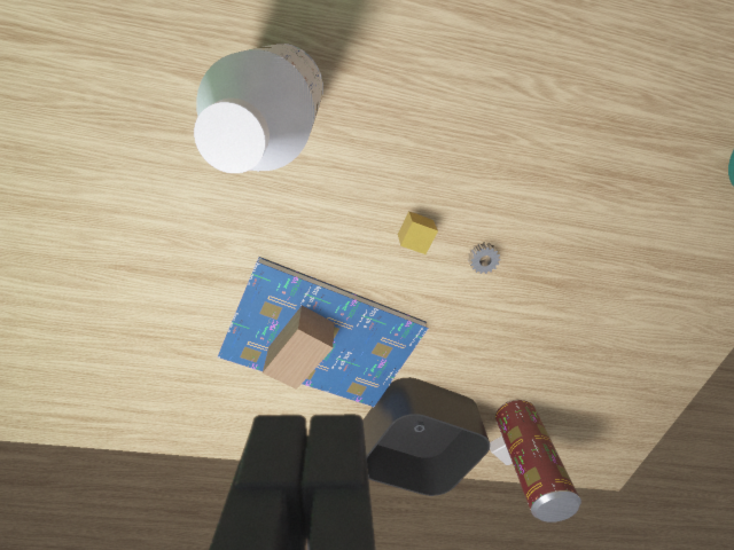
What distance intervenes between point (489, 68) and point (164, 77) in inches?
10.54

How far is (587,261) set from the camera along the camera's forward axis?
1.482 feet

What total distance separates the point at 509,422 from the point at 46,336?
1.804 feet

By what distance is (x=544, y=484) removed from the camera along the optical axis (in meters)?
0.45

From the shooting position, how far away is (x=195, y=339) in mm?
481

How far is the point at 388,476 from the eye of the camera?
1.793ft

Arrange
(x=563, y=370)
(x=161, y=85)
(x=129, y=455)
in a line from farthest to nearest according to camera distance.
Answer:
1. (x=129, y=455)
2. (x=563, y=370)
3. (x=161, y=85)

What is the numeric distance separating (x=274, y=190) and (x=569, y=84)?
0.904 ft

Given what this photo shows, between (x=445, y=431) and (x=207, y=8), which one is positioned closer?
(x=207, y=8)

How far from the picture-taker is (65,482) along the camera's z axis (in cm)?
198.2

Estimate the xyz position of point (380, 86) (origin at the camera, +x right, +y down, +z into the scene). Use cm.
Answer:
(1.1, -15.9, 35.6)

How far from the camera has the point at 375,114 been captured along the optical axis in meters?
0.37

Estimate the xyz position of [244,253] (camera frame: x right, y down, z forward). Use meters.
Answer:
(-0.124, -0.022, 0.429)

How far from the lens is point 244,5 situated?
0.32 meters

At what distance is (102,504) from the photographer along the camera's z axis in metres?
2.08

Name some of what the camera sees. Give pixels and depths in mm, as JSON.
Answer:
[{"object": "book", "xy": [357, 331], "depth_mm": 469}, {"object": "bottle", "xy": [273, 94], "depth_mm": 208}, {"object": "nut", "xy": [419, 426], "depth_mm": 566}, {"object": "block", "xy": [416, 233], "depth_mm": 396}, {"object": "bin", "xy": [429, 448], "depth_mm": 590}, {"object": "gear", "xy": [487, 261], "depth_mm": 438}]

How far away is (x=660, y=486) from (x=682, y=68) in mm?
2583

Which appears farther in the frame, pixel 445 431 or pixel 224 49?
pixel 445 431
